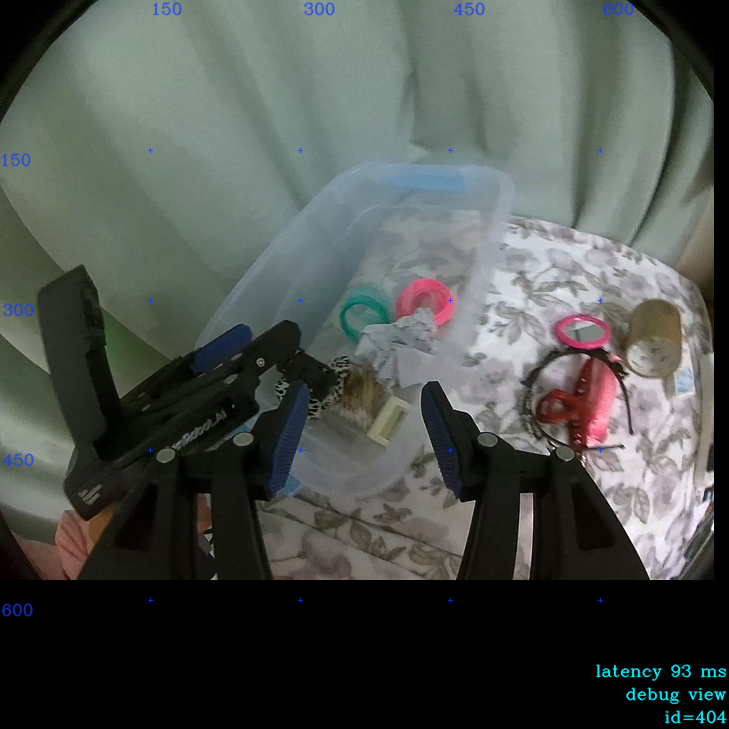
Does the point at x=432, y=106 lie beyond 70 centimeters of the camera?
No.

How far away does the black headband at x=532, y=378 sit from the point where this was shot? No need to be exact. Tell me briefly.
Maybe 24 centimeters.

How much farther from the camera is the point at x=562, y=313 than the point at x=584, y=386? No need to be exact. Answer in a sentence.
The point at x=562, y=313 sits 7 centimeters further back.

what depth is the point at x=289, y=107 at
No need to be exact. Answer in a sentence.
Its depth is about 29 centimeters.

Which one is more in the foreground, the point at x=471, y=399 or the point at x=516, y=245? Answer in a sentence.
That would be the point at x=471, y=399.

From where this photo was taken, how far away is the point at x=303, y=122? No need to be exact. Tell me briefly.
31 centimeters, roughly.

